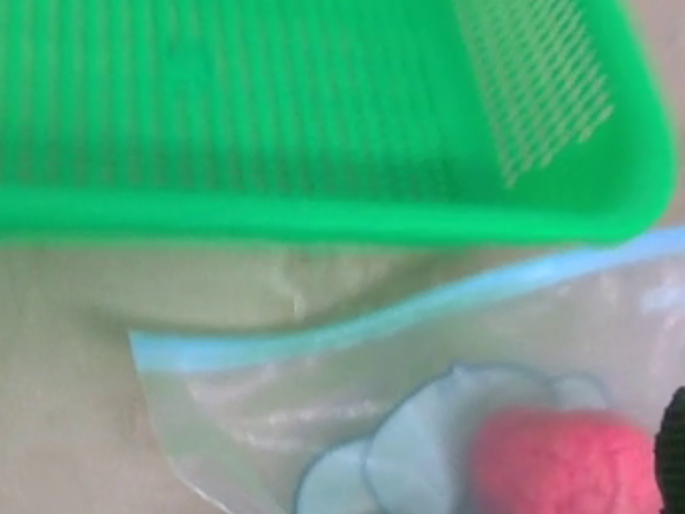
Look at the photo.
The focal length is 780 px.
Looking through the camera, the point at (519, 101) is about 40 centimeters away.
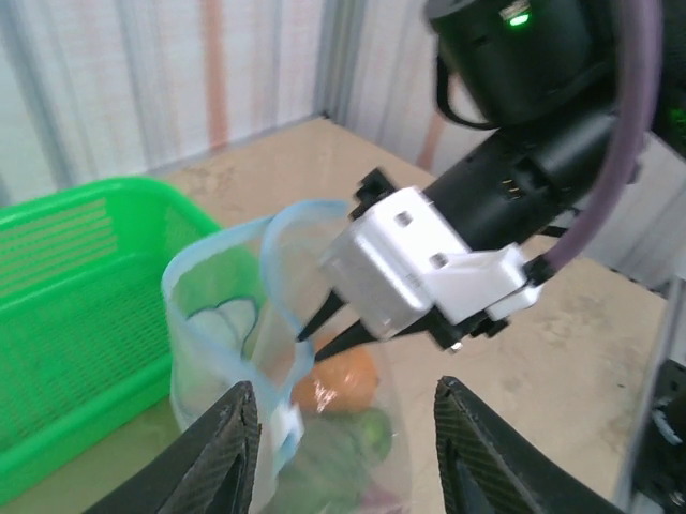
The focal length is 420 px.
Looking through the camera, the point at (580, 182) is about 19 centimeters away.
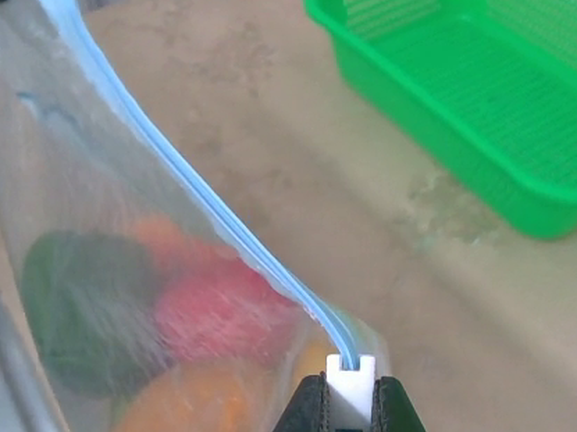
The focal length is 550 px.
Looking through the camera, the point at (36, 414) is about 40 centimeters away.
